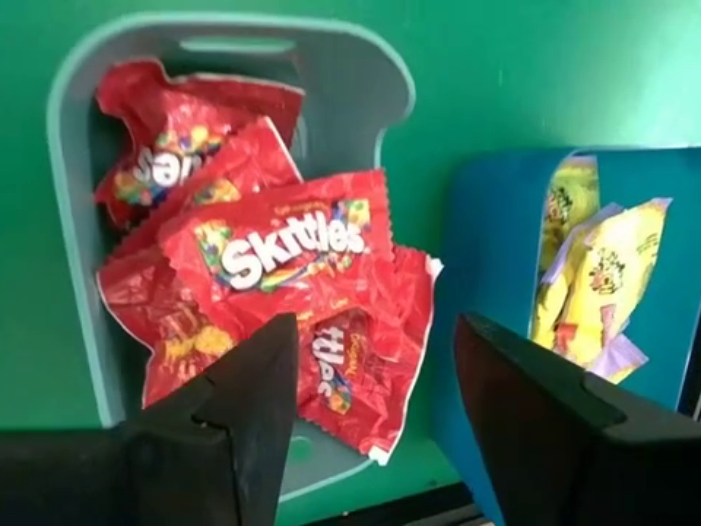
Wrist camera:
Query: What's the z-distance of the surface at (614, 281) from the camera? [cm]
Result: 22 cm
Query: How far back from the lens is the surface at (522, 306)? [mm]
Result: 195 mm
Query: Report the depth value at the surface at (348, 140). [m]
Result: 0.18 m
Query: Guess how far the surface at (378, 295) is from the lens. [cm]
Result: 17 cm
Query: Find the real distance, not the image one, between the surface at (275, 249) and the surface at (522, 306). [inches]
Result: 4 in
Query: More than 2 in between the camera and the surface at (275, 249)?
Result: Yes
